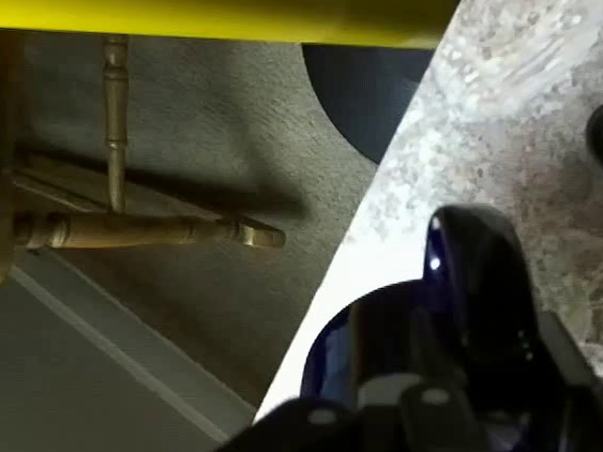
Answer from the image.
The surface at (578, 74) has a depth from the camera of 263 millimeters.
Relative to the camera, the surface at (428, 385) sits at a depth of 127 millimeters.
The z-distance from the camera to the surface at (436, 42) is 778 millimeters.
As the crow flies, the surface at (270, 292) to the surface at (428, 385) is 915 millimeters.
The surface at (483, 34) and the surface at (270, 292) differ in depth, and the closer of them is the surface at (483, 34).
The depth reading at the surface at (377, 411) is 130 millimeters.
